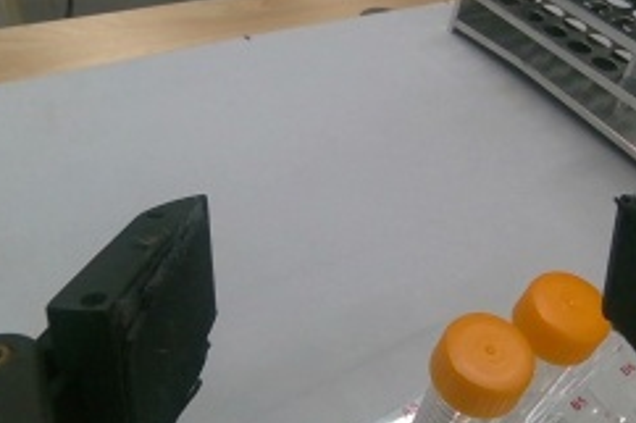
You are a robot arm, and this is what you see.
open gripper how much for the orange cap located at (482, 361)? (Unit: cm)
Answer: 2.0 cm
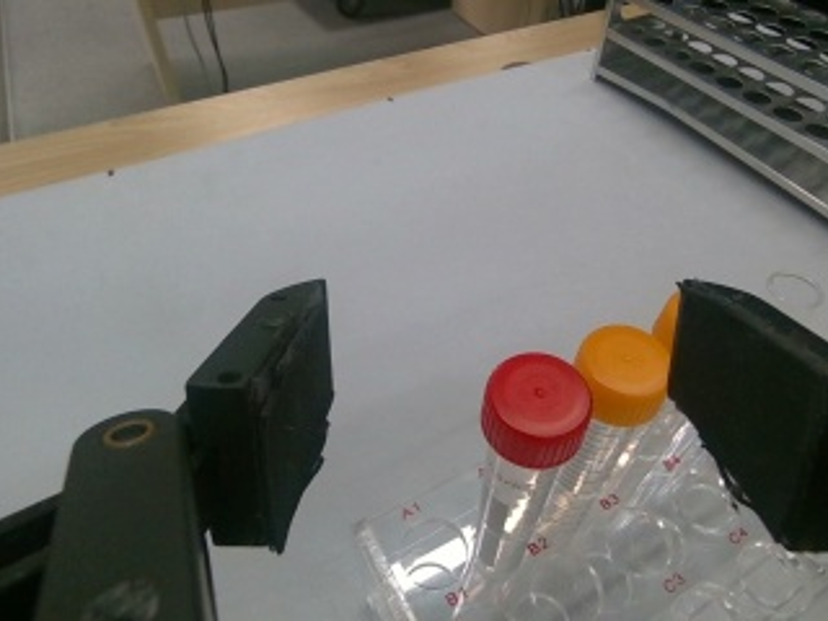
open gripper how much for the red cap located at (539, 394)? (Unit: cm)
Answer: 2.0 cm
